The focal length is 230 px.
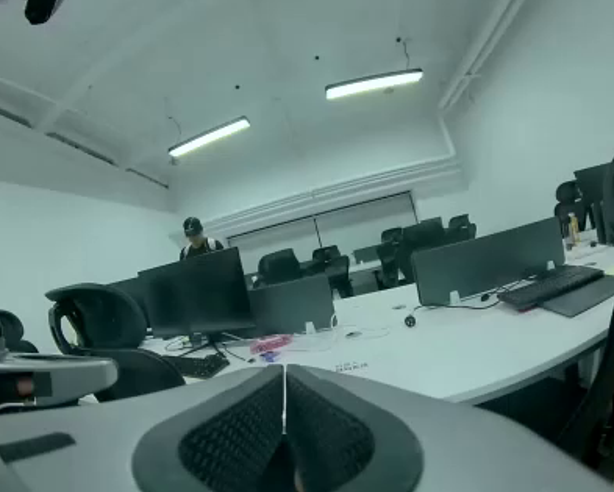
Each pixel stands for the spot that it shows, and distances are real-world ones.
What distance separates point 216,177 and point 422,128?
3608mm

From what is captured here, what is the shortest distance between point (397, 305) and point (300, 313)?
50.4 cm

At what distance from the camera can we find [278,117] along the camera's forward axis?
3.471 metres

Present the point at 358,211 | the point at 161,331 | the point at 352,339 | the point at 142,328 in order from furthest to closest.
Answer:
the point at 358,211
the point at 161,331
the point at 352,339
the point at 142,328

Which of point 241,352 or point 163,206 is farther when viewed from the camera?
point 163,206

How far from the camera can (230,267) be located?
3.149 ft

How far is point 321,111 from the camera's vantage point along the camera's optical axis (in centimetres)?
354.0

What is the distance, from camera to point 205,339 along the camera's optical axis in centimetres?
111.5

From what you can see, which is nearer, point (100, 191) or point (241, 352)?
point (241, 352)

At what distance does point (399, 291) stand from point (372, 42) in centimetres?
290.4

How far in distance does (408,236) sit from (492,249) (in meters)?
0.928

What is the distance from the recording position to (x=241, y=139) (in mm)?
3754

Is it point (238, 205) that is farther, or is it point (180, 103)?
point (238, 205)

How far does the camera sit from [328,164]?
3692mm

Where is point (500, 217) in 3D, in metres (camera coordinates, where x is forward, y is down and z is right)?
(2.830, -0.388, 2.703)

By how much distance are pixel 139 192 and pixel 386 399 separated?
4.504 metres

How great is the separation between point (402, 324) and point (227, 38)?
115.31 inches

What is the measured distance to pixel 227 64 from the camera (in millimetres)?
2250

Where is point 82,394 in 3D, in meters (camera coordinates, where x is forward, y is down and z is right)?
(0.119, 0.119, -0.175)

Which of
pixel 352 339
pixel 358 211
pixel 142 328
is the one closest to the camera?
pixel 142 328

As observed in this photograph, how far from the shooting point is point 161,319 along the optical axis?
3.399ft

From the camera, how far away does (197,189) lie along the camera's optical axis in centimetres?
401.8

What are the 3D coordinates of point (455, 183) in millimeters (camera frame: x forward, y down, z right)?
(3658, -1052, 2534)
